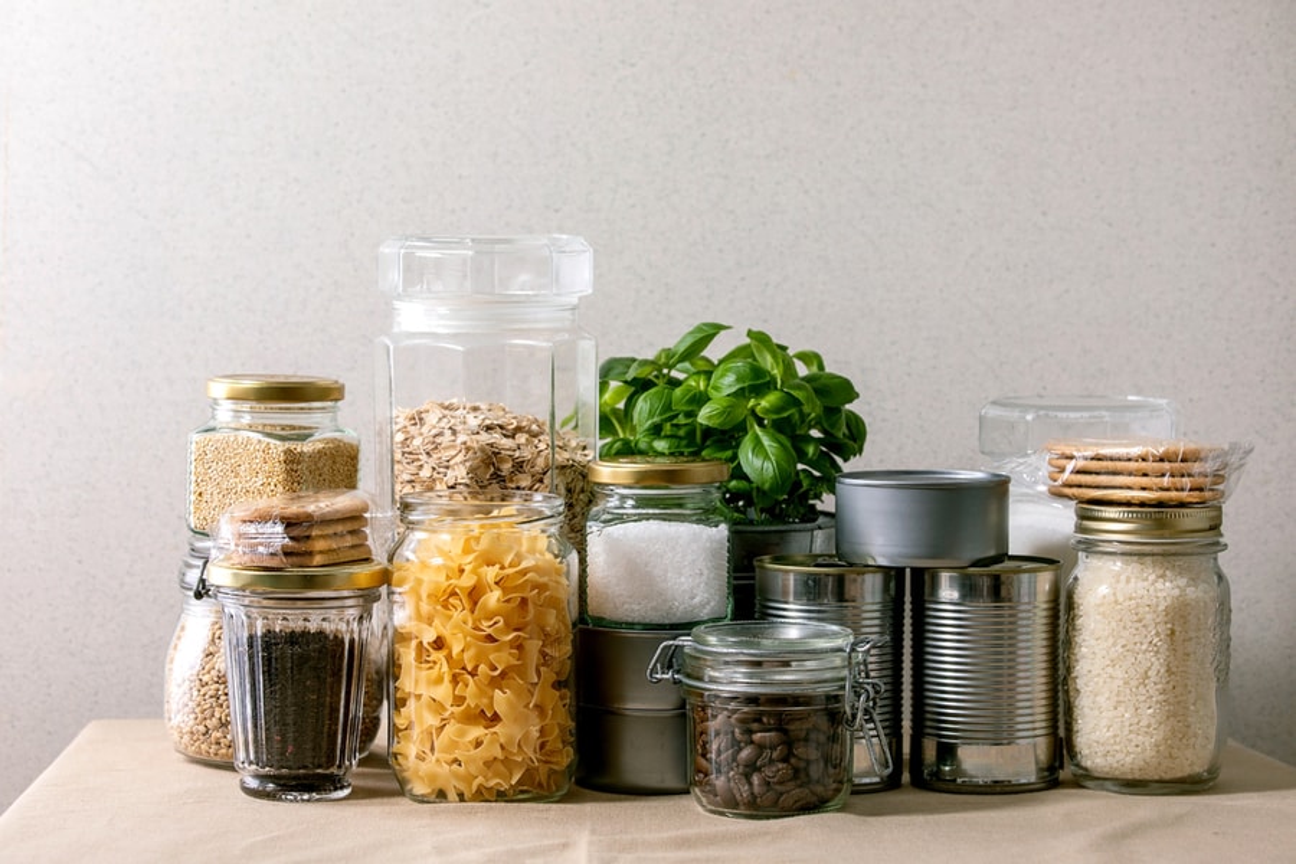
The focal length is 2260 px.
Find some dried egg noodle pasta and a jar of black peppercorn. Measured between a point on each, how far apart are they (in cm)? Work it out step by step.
Dried egg noodle pasta: at (483, 666), depth ≈ 110.2 cm
Jar of black peppercorn: at (298, 673), depth ≈ 111.7 cm
Difference in the image plane ≈ 9.2 cm
Depth difference = 111.7 − 110.2 = 1.5 cm
Total distance = √(difference in the image plane² + depth difference²) = √(9.2² + 1.5²) = 9.3 cm
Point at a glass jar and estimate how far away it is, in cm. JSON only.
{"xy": [487, 369], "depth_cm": 121.3}
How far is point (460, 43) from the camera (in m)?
1.383
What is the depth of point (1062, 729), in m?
1.186
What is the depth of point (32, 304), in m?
1.385
